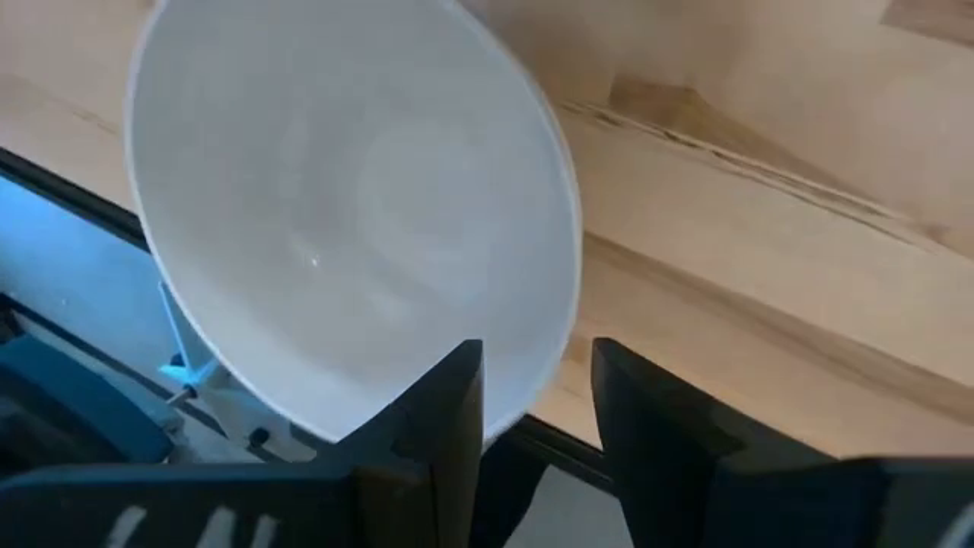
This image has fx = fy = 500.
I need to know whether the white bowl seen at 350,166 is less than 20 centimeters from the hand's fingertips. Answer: yes
